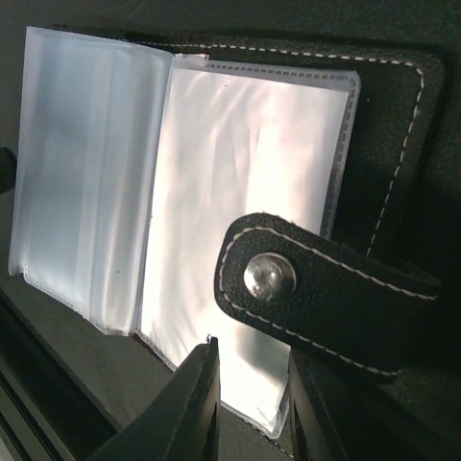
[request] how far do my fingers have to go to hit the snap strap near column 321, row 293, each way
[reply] right: 1.1 cm; up: 3.4 cm; back: 1.8 cm
